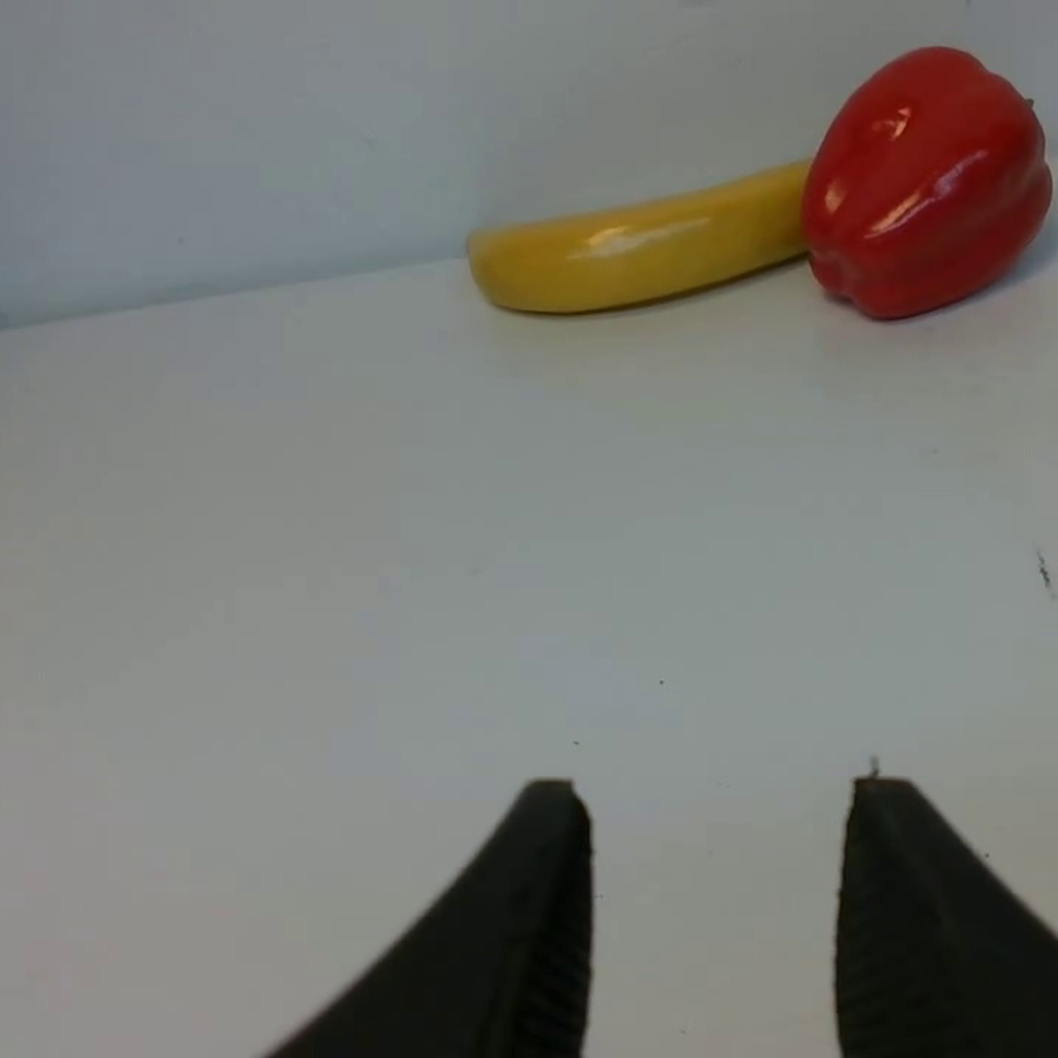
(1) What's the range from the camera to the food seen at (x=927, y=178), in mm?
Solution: 433 millimetres.
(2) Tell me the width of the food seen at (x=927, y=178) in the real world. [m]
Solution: 0.079 metres.
